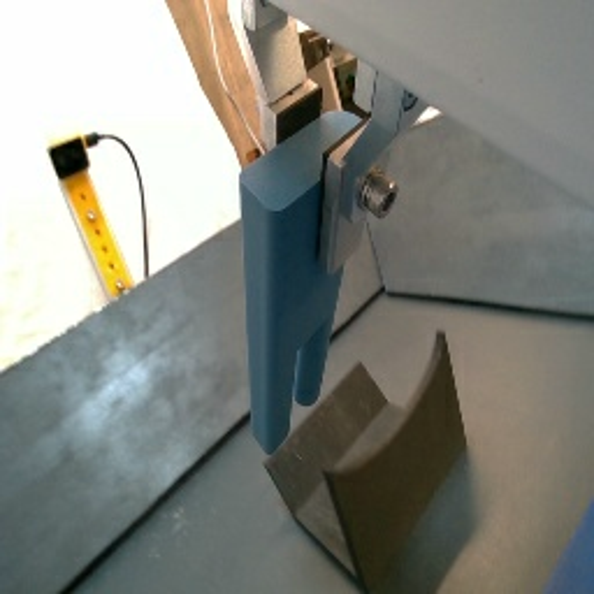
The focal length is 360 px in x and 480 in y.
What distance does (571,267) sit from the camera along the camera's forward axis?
340 mm

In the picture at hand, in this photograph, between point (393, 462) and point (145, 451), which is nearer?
point (393, 462)

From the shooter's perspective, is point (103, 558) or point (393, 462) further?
point (103, 558)

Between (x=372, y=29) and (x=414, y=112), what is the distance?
0.102ft

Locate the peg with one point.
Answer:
(284, 291)

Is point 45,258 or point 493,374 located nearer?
point 493,374

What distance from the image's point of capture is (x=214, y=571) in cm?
28.8

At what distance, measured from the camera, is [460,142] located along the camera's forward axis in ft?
1.570

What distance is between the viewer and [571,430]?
25.2 centimetres

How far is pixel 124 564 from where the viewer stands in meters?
0.336

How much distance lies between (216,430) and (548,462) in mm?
311

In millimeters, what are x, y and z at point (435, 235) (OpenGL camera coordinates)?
(193, 64, -481)

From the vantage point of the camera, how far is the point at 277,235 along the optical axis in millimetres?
120

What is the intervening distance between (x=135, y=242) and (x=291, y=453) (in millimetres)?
405

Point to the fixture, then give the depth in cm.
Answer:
[377,458], 22.3 cm

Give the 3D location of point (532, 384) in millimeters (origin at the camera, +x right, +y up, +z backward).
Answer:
(200, -52, -297)

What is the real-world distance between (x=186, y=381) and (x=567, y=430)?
0.367m

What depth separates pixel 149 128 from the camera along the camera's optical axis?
0.582 m

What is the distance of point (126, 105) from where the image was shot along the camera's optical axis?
565 millimetres
